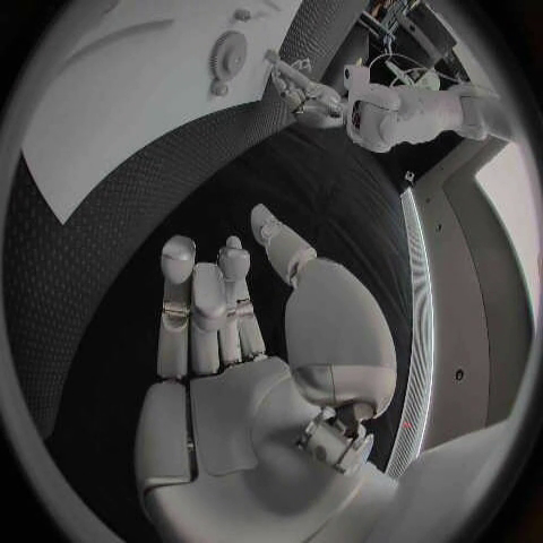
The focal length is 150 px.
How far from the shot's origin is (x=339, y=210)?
1117mm

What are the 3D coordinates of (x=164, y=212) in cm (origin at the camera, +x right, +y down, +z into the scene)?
(-19.9, -9.3, 25.0)

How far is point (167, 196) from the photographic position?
0.233 meters

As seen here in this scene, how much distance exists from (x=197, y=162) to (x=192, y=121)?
0.084 metres

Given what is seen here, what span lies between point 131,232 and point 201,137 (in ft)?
0.577

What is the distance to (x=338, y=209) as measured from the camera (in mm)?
1118

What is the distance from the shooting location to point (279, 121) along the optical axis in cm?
46.1

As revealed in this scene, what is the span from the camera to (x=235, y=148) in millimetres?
349

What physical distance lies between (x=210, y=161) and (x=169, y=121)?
0.160 metres

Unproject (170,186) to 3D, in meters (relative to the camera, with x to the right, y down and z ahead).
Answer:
(-0.171, -0.121, 0.222)

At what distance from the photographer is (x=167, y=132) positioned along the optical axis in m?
0.146

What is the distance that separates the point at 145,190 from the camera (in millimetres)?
173

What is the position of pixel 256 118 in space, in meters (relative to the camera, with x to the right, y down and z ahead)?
(-0.028, -0.319, 0.320)

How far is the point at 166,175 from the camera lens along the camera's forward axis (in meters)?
0.199

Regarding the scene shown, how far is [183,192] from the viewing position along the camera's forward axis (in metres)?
0.274
